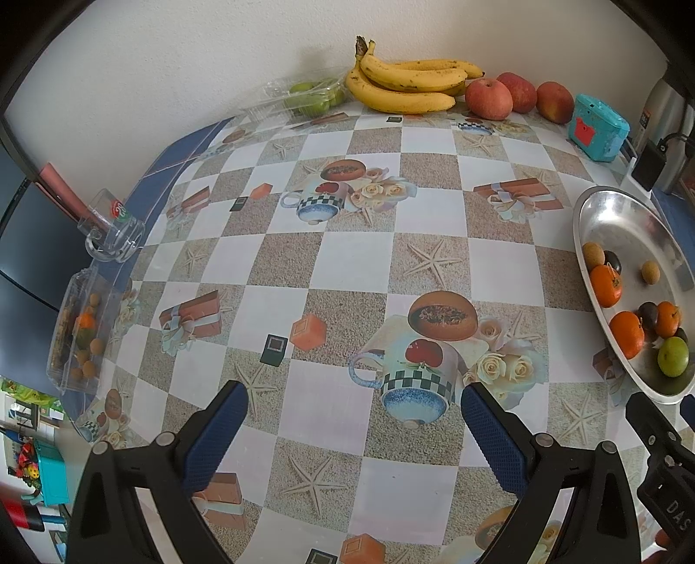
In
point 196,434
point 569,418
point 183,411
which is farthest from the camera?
point 183,411

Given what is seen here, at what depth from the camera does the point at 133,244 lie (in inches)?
13.10

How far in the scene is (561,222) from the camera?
0.200 m

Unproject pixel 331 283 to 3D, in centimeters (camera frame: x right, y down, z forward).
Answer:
(-1.8, -1.9, 22.3)

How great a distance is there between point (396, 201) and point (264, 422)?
0.758ft

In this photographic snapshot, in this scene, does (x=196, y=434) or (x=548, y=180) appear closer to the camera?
(x=196, y=434)

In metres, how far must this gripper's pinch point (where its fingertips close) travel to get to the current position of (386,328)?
0.075

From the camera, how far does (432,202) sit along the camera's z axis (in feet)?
0.779

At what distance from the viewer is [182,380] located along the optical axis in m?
0.216

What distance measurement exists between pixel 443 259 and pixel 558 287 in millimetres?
109

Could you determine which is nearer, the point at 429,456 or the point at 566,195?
the point at 429,456

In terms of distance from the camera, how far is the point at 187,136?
0.502m

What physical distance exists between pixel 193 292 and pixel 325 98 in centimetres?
34.4

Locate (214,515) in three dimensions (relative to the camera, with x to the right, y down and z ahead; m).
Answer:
(-0.120, 0.184, 0.155)

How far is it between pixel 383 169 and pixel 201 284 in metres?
0.237

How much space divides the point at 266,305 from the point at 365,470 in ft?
0.517

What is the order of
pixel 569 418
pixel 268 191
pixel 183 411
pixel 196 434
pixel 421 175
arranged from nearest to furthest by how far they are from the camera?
pixel 196 434
pixel 569 418
pixel 183 411
pixel 421 175
pixel 268 191

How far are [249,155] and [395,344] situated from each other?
0.352m

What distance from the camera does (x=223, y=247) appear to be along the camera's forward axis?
27.1 cm

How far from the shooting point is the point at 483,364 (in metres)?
0.173

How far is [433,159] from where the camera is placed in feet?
0.855

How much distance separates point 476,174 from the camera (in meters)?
0.242

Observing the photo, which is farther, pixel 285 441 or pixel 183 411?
pixel 183 411

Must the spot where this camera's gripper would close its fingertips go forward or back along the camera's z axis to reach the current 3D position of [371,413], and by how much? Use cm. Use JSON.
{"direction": "forward", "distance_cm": 4.4}

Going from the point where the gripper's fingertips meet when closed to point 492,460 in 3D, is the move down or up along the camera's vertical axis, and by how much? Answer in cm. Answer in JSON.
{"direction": "down", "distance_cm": 2.0}

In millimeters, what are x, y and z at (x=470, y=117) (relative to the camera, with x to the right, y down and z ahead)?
(174, -278, 292)

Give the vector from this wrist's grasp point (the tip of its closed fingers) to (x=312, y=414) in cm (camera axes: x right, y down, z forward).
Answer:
(-2.9, 4.5, 5.2)
